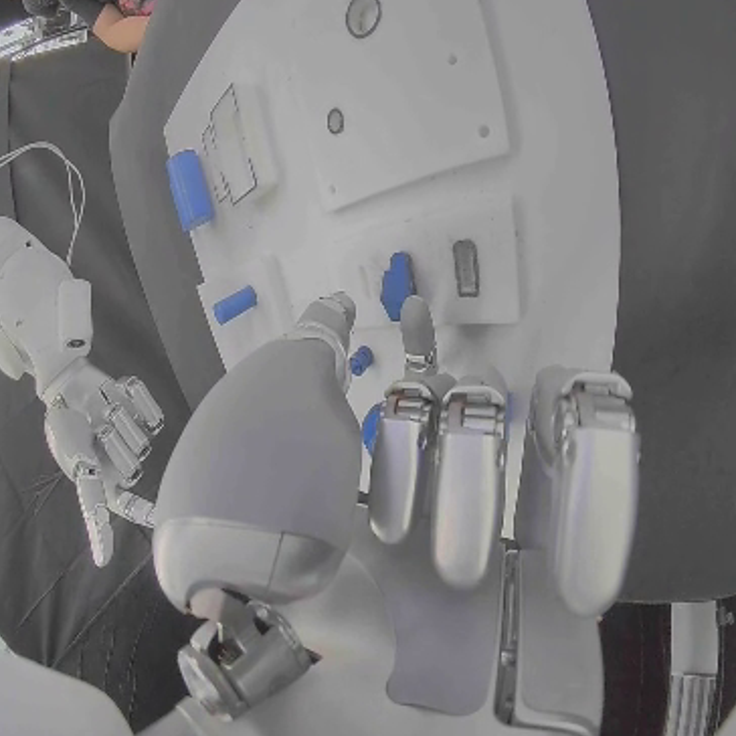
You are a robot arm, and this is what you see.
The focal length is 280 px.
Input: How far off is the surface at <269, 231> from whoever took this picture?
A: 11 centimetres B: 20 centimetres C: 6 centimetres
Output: B
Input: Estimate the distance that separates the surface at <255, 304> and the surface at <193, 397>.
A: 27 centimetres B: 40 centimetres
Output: B
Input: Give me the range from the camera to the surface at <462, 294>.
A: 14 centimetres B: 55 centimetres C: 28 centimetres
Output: A
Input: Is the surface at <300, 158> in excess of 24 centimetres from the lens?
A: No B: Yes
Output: A
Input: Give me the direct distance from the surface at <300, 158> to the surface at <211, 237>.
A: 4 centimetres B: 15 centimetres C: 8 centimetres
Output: B
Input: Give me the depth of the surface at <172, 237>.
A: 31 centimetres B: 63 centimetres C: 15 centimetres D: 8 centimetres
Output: A
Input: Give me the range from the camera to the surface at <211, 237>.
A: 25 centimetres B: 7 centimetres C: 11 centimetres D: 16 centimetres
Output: A
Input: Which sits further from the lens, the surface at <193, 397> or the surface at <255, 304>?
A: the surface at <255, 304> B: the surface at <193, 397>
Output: B
